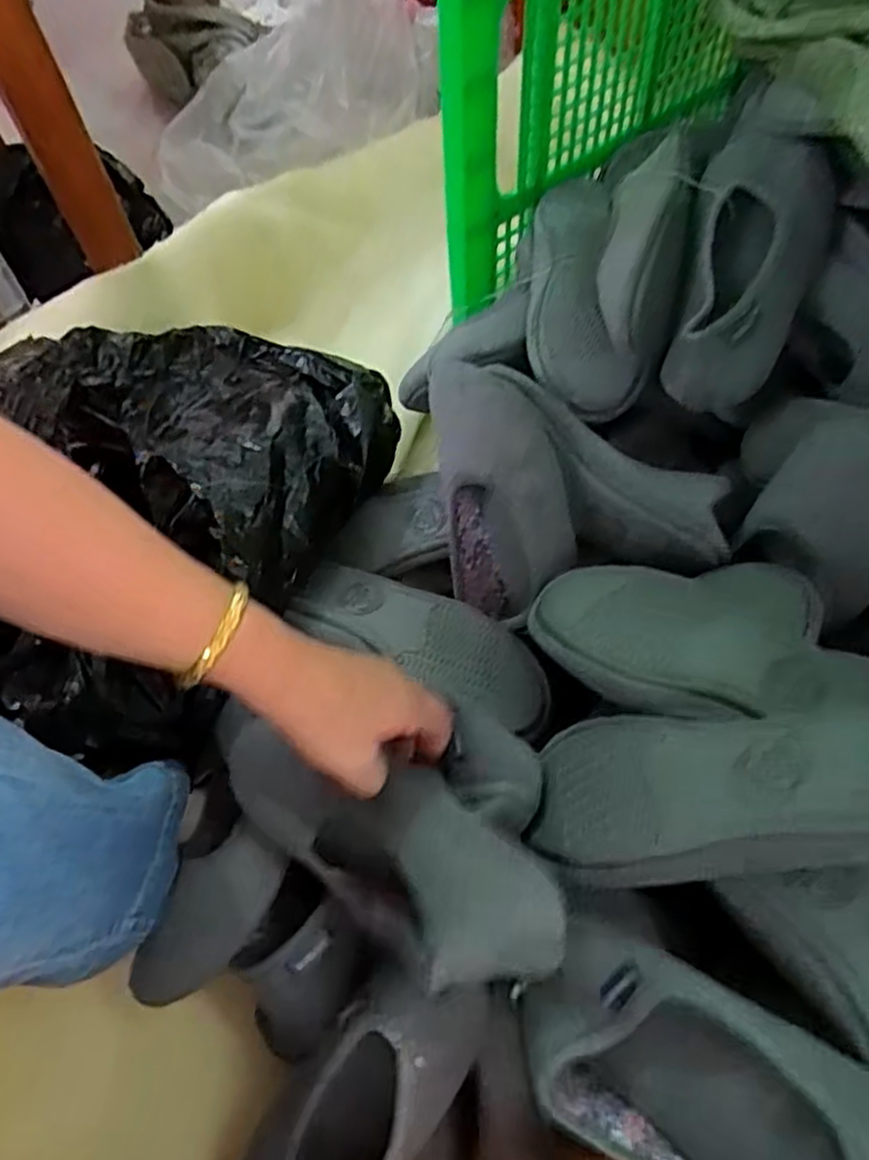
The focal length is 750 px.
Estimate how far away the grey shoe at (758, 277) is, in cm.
54.0
